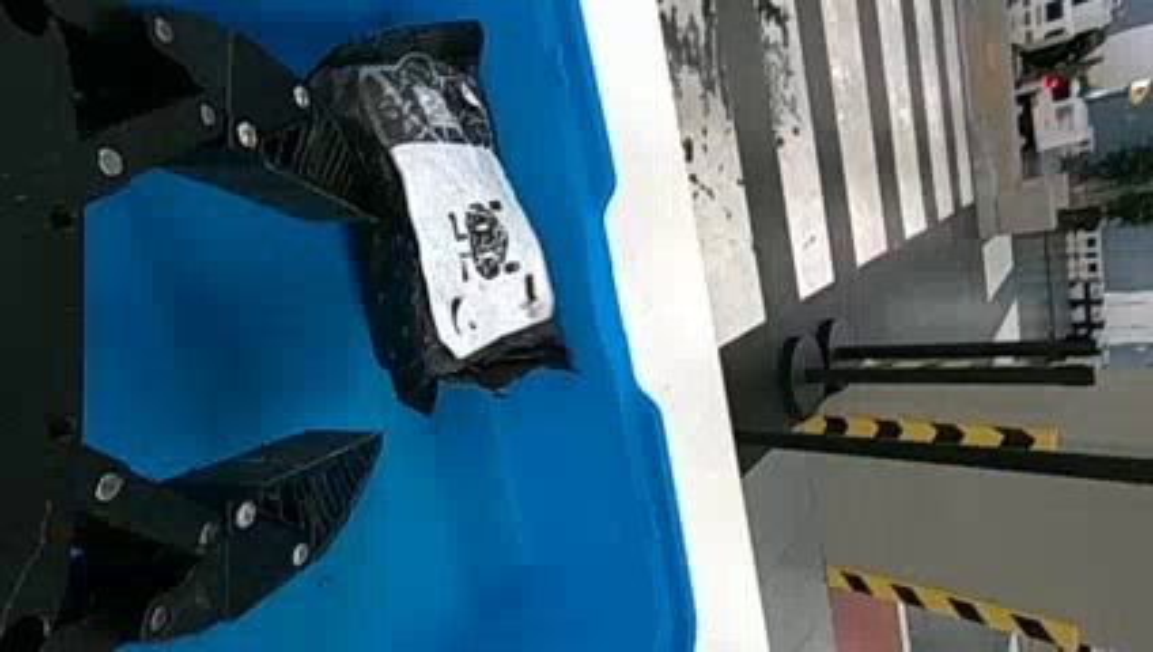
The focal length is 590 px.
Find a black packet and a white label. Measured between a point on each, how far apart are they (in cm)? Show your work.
Black packet: at (447, 251), depth ≈ 20.0 cm
White label: at (482, 256), depth ≈ 21.0 cm
Difference across the image ≈ 1.0 cm
Depth difference = 21.0 − 20.0 = 1.0 cm
Total distance = √(difference across the image² + depth difference²) = √(1.0² + 1.0²) = 1.4 cm
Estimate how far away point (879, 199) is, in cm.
323.6
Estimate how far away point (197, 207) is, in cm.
19.0
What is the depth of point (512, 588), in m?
0.272
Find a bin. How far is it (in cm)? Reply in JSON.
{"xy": [509, 550], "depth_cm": 27.0}
